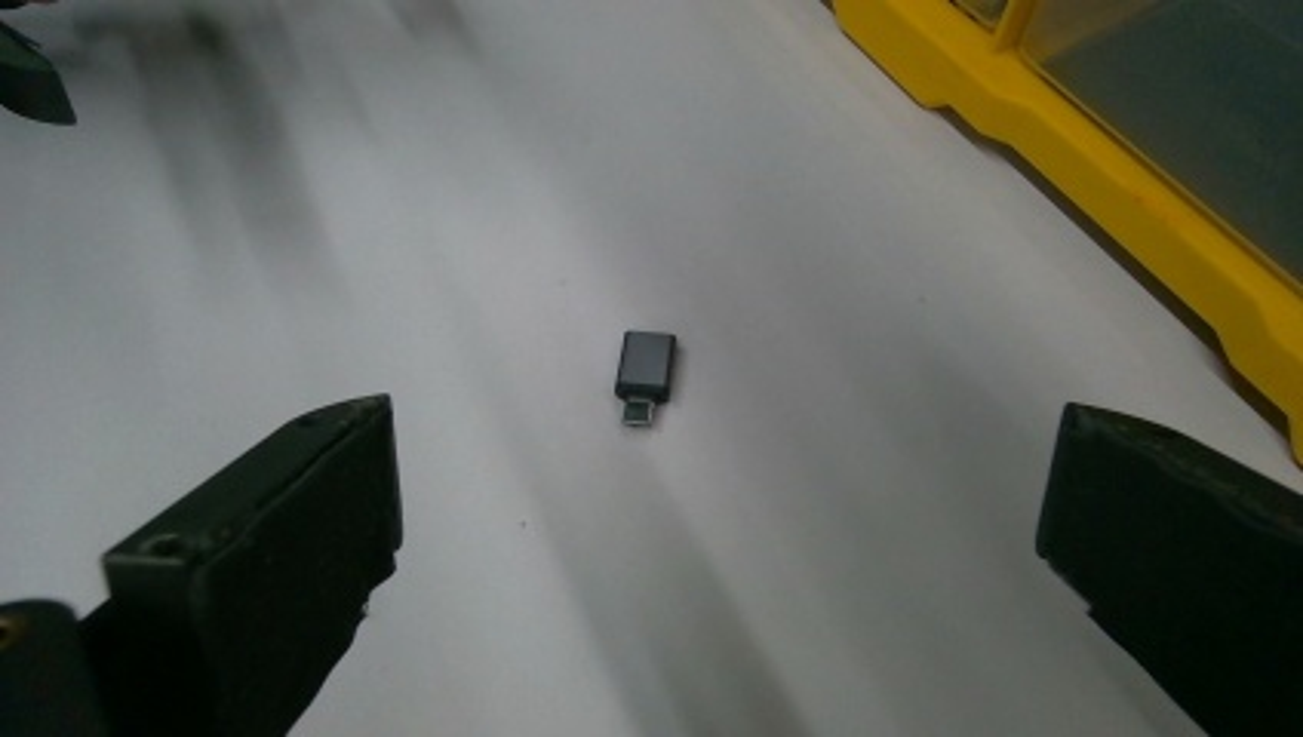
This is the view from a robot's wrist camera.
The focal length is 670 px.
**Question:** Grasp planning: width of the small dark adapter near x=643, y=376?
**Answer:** 14 millimetres.

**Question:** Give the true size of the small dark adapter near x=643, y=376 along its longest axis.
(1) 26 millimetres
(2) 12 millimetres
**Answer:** (1)

